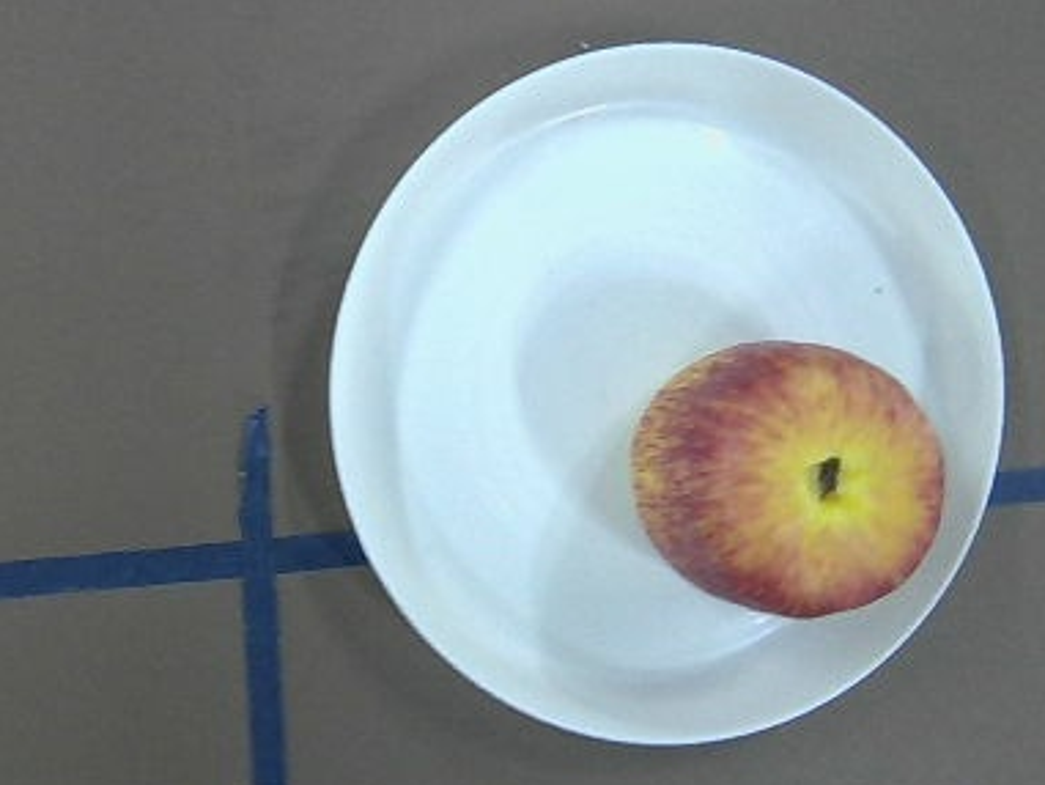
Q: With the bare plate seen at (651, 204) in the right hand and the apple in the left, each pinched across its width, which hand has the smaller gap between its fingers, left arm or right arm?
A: left arm
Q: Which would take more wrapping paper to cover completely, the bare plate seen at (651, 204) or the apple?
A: the bare plate
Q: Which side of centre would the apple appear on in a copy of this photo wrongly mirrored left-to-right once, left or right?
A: left
